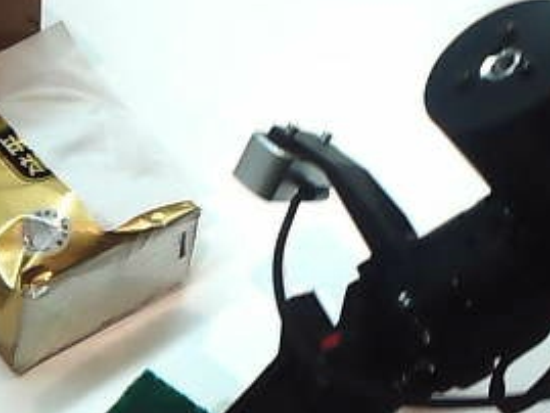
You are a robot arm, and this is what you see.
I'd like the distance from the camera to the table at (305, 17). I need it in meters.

About 0.706 m.

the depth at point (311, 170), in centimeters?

About 39.6 cm.

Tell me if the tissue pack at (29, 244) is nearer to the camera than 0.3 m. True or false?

False.

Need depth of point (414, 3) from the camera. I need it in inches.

About 29.8 in.

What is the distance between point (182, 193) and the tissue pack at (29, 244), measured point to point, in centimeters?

About 8.6 cm.

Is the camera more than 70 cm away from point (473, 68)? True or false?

False.

